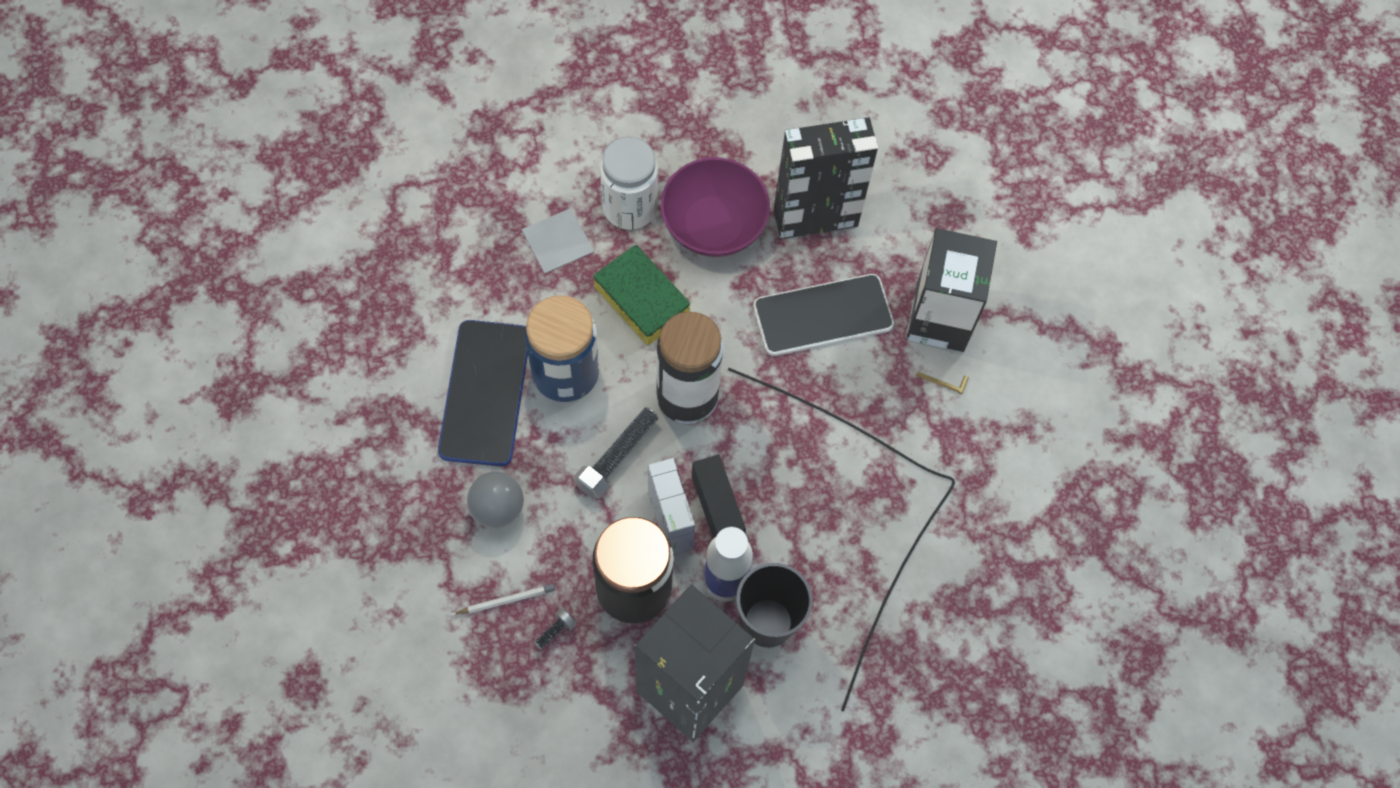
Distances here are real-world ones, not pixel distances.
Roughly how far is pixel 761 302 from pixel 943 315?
0.654ft

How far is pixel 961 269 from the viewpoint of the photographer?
1.612m

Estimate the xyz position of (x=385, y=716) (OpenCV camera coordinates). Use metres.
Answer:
(-0.304, 0.312, 1.554)

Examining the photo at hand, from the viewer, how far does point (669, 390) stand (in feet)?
5.258

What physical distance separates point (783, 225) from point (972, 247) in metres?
0.218

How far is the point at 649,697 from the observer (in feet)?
5.045

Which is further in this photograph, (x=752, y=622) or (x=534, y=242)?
(x=534, y=242)

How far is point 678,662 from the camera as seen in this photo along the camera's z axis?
138.5 centimetres

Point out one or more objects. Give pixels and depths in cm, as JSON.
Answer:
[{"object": "bowl", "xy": [715, 206], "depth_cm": 177.0}, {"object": "hex key", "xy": [945, 384], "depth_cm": 169.7}]

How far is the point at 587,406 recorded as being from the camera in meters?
1.681

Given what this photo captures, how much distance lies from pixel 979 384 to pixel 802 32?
47.4 cm

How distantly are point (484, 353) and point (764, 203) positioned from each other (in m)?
0.342

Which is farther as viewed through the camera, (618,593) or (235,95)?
(235,95)

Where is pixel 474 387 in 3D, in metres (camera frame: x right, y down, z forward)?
(-0.235, -0.007, 1.677)

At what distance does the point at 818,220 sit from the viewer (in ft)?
5.697

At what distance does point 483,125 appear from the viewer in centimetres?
180.5

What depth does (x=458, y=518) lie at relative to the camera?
5.351 ft

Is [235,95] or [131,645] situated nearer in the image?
[131,645]
